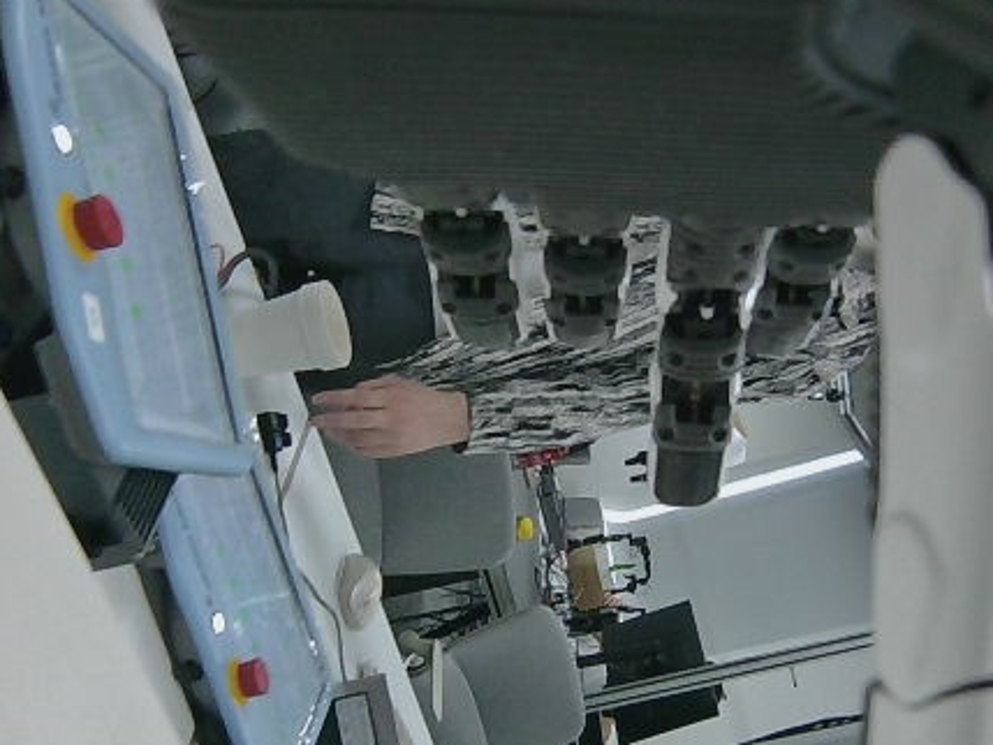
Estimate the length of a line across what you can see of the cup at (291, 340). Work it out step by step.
Actual size ≈ 6.5 cm
Endpoints: (287, 295), (294, 371)
Apparent size = √((294 - 287)² + (371 - 295)²) = 76 px
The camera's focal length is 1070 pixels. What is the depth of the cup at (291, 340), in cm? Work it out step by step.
Distance = focal length × actual size / apparent size = 1070 × 6.5 / 76 = 91.5 cm
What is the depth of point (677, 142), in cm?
8.6
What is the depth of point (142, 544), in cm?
59.8
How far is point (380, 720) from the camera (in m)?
0.922
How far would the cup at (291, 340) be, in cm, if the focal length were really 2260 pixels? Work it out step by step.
Distance = focal length × actual size / apparent size = 2260 × 6.5 / 76 = 193.3 cm
